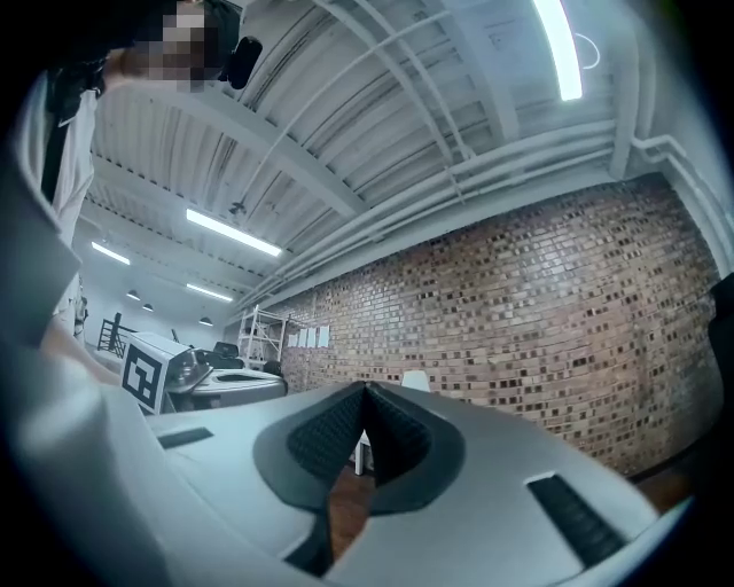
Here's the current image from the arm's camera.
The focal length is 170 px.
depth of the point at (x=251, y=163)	1.4 m.
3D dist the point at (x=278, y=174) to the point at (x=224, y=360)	2.3 m.
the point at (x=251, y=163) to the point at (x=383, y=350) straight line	2.3 m.
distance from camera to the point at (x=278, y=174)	1.5 m.
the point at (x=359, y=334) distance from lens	1.8 m.
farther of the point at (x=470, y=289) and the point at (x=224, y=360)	The point at (x=224, y=360).
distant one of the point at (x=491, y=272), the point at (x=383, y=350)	The point at (x=383, y=350).
